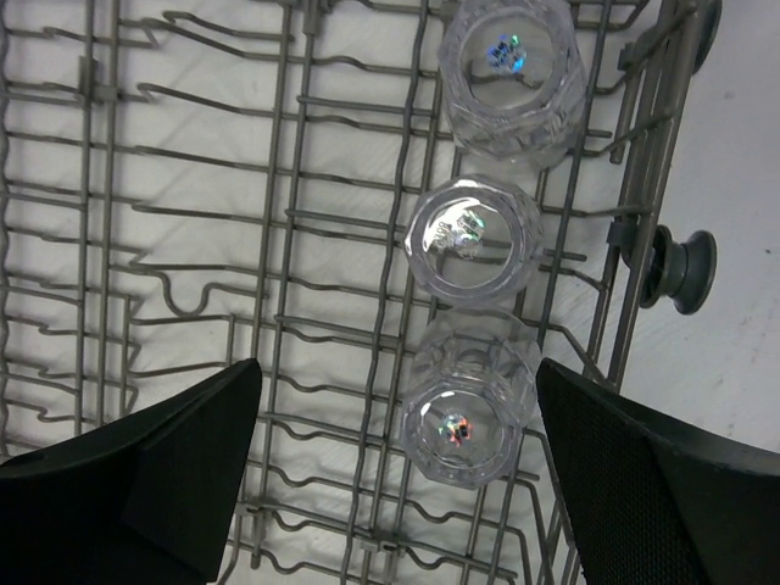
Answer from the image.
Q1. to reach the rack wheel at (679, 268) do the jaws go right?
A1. Yes

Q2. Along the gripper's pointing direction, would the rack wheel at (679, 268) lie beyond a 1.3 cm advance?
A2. Yes

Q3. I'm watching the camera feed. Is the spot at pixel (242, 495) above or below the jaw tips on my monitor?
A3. Below

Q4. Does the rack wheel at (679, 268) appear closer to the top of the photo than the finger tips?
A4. Yes

